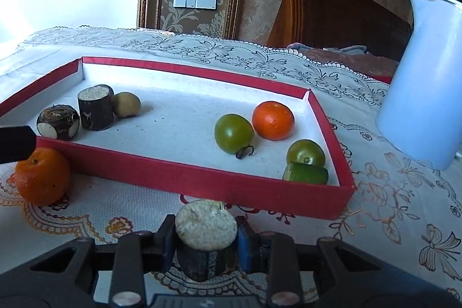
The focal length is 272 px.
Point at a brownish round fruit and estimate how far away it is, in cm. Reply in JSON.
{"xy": [126, 104], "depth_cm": 26.4}
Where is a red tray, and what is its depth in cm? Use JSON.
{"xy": [214, 180], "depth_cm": 17.8}
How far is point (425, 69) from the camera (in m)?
0.253
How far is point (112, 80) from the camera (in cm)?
34.2
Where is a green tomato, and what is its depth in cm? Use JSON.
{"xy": [234, 133], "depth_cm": 22.3}
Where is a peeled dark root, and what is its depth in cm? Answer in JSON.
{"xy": [58, 122], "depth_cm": 21.5}
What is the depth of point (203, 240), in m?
0.119
